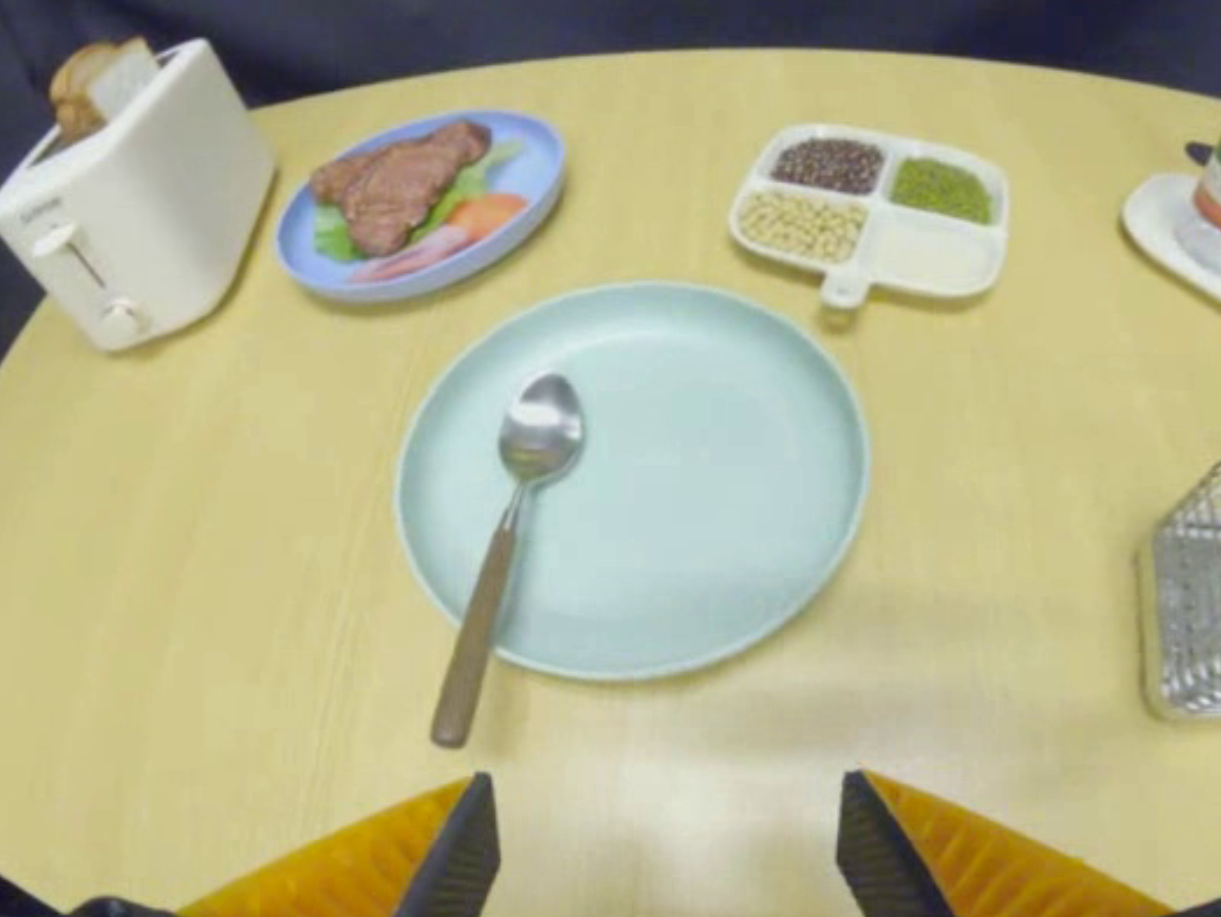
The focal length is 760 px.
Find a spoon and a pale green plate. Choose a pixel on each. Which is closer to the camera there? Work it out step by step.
Spoon: pixel (506, 539), depth ≈ 28.7 cm
Pale green plate: pixel (716, 483), depth ≈ 32.4 cm
Depths: 28.7 < 32.4
Closer to the camera: spoon
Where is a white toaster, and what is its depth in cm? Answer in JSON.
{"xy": [134, 204], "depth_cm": 30.5}
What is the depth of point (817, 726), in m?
0.264
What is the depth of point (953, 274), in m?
0.380
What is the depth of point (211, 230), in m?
0.382
